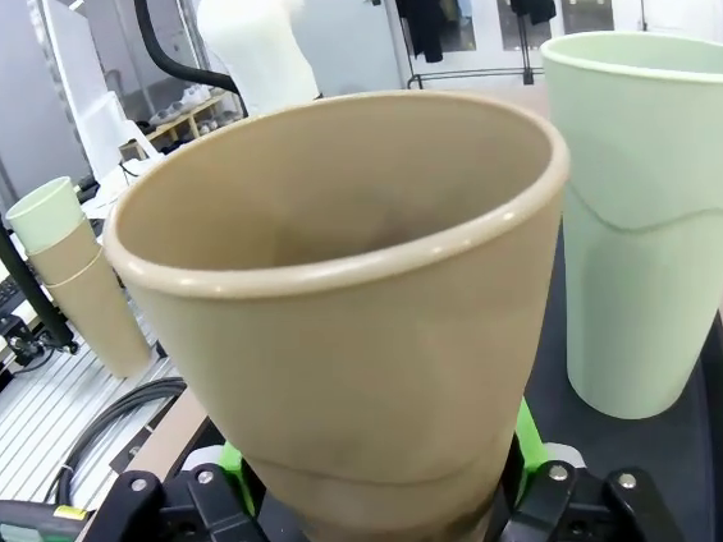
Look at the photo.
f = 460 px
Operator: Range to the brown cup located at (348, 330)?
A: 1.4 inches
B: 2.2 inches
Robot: B
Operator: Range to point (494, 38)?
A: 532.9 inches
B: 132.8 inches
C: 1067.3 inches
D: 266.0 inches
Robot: B
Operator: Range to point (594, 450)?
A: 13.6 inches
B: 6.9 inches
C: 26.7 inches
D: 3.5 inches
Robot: B
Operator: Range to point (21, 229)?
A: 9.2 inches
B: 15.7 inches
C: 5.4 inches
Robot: B
